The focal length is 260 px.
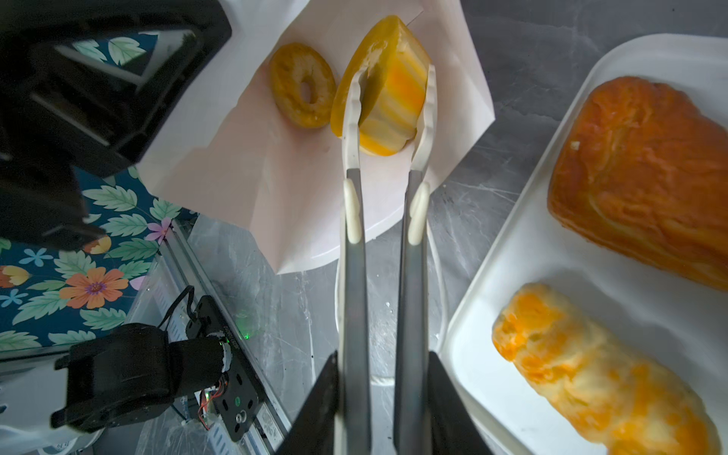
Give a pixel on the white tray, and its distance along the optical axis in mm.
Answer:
[551, 252], 204 mm

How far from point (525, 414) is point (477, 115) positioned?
0.208 meters

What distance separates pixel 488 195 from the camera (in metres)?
0.240

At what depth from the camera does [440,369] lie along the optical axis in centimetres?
8.2

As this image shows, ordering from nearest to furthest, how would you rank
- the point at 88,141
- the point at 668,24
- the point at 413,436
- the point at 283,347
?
1. the point at 413,436
2. the point at 88,141
3. the point at 668,24
4. the point at 283,347

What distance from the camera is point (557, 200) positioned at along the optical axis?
190mm

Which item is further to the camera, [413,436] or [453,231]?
[453,231]

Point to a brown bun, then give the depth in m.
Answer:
[638,176], 0.152 m

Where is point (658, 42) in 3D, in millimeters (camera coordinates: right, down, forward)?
(209, -126, 191)

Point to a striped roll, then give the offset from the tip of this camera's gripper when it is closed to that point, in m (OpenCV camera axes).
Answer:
(388, 98), offset (0.006, -0.124, 0.070)

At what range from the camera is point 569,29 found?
0.234 meters

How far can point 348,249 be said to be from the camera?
95 mm

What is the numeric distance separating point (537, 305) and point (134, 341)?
1.276ft

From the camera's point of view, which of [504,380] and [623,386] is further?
[504,380]

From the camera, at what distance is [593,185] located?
0.568 feet

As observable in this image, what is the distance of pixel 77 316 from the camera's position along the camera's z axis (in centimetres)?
50.7

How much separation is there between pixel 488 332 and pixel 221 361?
0.348m

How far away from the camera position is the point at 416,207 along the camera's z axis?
9.7 centimetres

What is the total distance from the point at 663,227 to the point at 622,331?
7.4 cm

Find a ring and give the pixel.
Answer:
(303, 90)

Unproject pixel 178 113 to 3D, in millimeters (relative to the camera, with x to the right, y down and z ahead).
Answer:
(-99, -49, 125)
